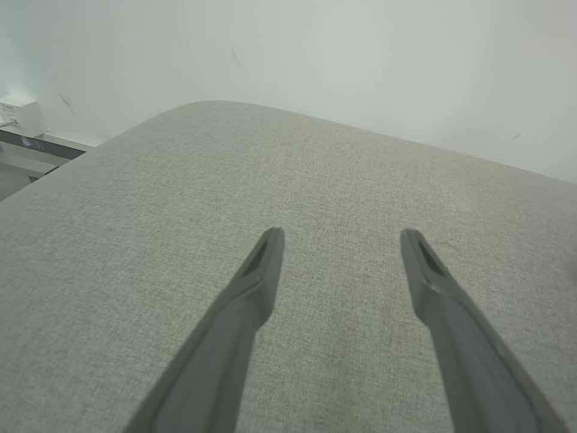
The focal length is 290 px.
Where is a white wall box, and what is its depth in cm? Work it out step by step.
Location: (17, 113)
Edge pixels: (13, 95), (30, 136)
Apparent span = √((30 − 13)² + (136 − 95)²) = 44 px
Real span ≈ 10.6 cm
Distance = focal length × real span ÷ apparent span = 290 × 10.6 ÷ 44 = 69.9 cm
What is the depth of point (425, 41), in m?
0.511
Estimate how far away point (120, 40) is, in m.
0.591
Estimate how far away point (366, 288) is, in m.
0.197
